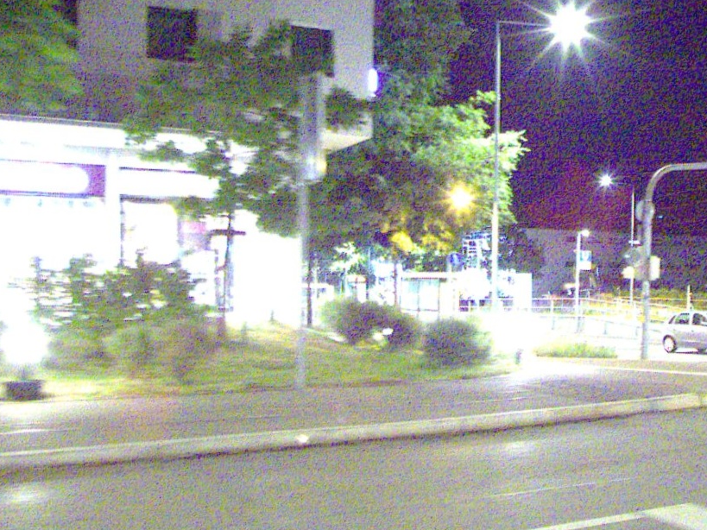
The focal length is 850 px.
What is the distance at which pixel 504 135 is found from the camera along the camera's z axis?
34.0 meters

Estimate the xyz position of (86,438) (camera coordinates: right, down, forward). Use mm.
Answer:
(-2262, 1426, 7351)

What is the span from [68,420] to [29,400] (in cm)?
115

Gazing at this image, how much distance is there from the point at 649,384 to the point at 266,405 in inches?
218

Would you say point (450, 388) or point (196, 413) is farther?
point (450, 388)

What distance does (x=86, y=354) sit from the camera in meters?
13.0

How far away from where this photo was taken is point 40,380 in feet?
33.6

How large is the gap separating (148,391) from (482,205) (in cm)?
2577

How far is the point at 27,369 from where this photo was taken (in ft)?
37.1

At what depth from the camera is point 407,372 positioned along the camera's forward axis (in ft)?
39.0

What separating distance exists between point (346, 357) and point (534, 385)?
399 cm

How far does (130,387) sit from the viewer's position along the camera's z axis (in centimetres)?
994

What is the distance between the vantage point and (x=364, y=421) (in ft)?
27.8

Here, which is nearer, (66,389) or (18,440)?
(18,440)

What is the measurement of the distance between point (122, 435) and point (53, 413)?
114cm

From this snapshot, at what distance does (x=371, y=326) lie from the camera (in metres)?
18.7

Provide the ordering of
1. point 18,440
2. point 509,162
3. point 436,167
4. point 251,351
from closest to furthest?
point 18,440 < point 251,351 < point 436,167 < point 509,162

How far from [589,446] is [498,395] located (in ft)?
8.28

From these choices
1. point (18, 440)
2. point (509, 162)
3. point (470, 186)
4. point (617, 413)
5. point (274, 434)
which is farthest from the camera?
point (509, 162)

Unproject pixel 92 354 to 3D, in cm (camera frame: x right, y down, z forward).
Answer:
(-392, 131, 1304)

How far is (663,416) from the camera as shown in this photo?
994 centimetres

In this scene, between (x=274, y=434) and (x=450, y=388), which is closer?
(x=274, y=434)

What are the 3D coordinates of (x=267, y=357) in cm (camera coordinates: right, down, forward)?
(-136, 143, 1367)
